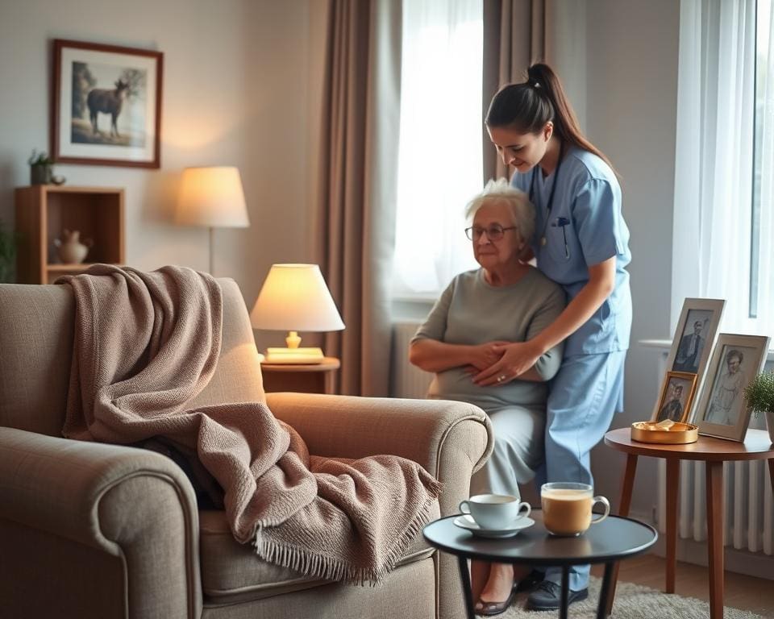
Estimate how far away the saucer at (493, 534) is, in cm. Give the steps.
Edges: (453, 523), (533, 525)
Real size: about 13.4 cm
Size in the image = sqrt((533 - 453)^2 + (525 - 523)^2) = 80 px
Focal length: about 1030 px
Depth = focal length * real size / size in the image = 1030 * 13.4 / 80 = 172.5 cm
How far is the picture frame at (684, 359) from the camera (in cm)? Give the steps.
Edges: (706, 298), (672, 420)
Real size: about 33.0 cm
Size in the image = sqrt((706 - 672)^2 + (420 - 298)^2) = 127 px
Depth = focal length * real size / size in the image = 1030 * 33.0 / 127 = 267.6 cm
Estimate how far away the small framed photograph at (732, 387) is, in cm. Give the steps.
Edges: (744, 334), (717, 438)
Real size: about 26.7 cm
Size in the image = sqrt((744 - 717)^2 + (438 - 334)^2) = 107 px
Depth = focal length * real size / size in the image = 1030 * 26.7 / 107 = 257.0 cm
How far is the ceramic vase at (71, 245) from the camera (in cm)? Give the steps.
Edges: (54, 245), (90, 245)
Real size: about 14.9 cm
Size in the image = 90 - 54 = 36 px
Depth = focal length * real size / size in the image = 1030 * 14.9 / 36 = 426.3 cm
